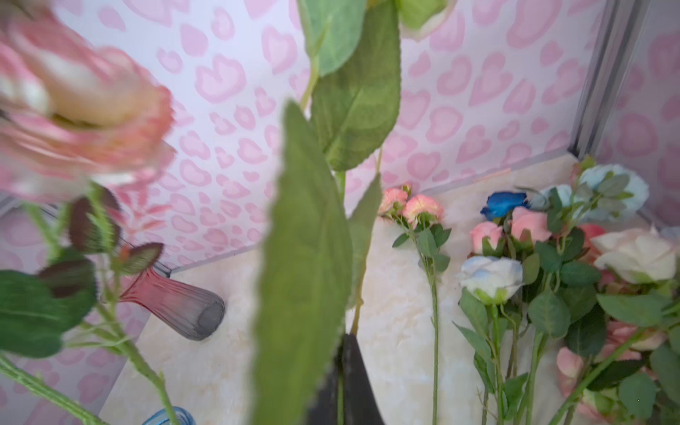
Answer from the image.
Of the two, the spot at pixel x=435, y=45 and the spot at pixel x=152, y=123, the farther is the spot at pixel x=435, y=45.
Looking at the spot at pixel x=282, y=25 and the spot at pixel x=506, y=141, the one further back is the spot at pixel x=506, y=141.
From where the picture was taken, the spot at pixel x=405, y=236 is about 49.5cm away.
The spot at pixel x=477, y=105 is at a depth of 44.0cm.
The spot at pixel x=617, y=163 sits 42.8cm from the camera.
